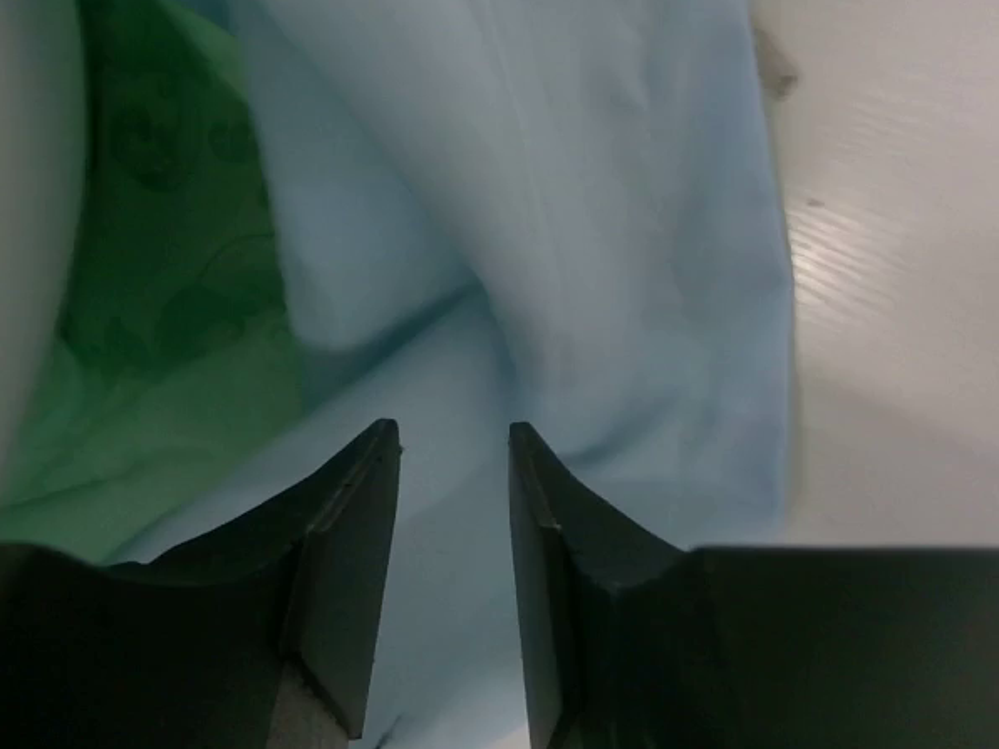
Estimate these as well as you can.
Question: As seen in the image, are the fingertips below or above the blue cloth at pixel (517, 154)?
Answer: below

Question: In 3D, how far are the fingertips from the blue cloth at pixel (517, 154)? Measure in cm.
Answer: 8.2 cm

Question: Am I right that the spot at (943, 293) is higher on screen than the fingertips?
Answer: yes

